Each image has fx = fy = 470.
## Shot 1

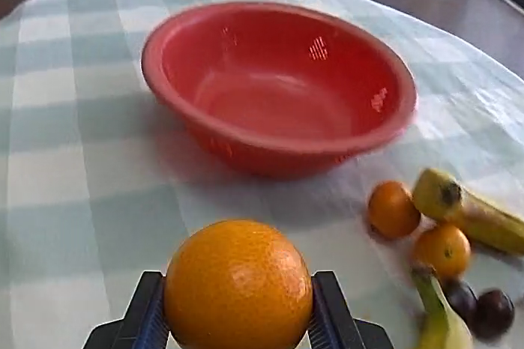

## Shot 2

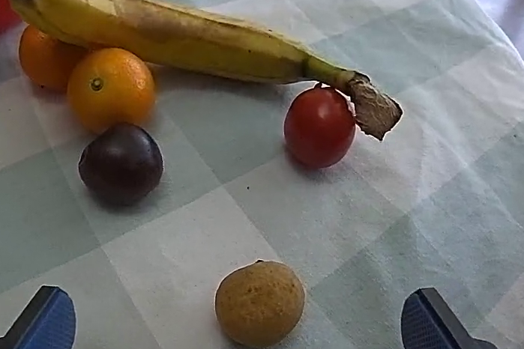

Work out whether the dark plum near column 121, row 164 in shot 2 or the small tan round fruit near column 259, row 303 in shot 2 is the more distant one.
The dark plum
